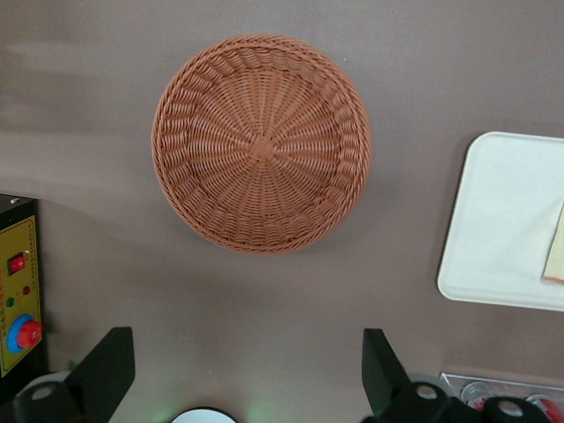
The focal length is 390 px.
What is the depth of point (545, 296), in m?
0.615
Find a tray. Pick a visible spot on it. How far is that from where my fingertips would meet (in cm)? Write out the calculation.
Where the fingertips would meet: pixel (251, 334), depth ~ 16.3 cm
Tray: pixel (498, 223), depth ~ 58.5 cm
Ahead = object depth - fingertip depth = 58.5 - 16.3 = 42.2 cm
Right of the fingertips ~ 34.1 cm
Down from the fingertips ~ -3.1 cm
Distance = sqrt(ahead**2 + right**2 + down**2) = sqrt(42.2**2 + 34.1**2 + (-3.1)**2) = 54.3 cm
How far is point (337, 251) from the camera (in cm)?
61.3
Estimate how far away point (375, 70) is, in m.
0.534
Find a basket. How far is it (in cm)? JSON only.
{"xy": [262, 145], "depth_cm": 55.5}
